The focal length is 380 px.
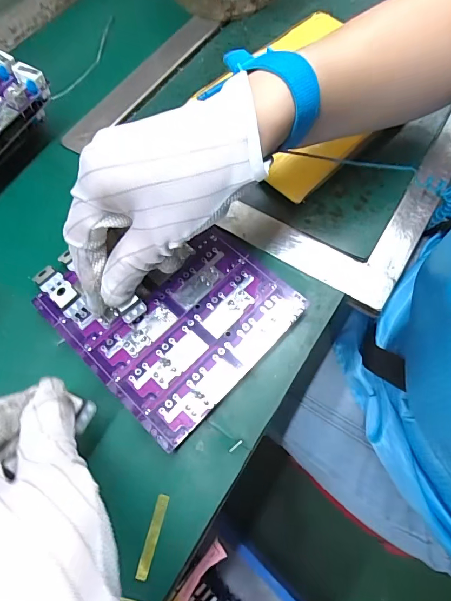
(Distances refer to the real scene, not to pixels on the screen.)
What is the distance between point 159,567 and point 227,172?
20.7cm

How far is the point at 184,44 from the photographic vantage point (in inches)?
15.03

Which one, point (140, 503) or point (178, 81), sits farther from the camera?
point (178, 81)

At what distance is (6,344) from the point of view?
26.2 cm

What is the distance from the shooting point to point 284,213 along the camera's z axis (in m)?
0.297

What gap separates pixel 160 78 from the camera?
1.213 feet

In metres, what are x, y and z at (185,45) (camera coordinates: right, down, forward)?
(-0.040, -0.254, 0.383)

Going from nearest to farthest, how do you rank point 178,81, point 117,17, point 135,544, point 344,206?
point 135,544, point 344,206, point 178,81, point 117,17

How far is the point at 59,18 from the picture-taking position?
1.317 feet

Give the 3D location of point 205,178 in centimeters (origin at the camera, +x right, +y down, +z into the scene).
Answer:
(-1.0, -6.0, 18.7)

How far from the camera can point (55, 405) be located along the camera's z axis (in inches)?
7.40

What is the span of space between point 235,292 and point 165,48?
0.277 metres

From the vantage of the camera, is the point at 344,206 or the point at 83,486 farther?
the point at 344,206

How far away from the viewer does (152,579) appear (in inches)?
7.89

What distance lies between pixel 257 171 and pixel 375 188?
16.4cm

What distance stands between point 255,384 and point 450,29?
0.828 feet

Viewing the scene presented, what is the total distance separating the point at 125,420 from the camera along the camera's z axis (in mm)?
235

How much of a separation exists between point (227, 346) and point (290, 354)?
0.139ft

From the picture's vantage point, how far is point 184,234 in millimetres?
202

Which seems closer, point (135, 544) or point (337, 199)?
point (135, 544)

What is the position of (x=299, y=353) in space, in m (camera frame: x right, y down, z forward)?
(0.048, 0.034, 0.250)

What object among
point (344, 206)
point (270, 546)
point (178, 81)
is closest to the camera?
point (344, 206)

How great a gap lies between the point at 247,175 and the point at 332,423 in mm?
285
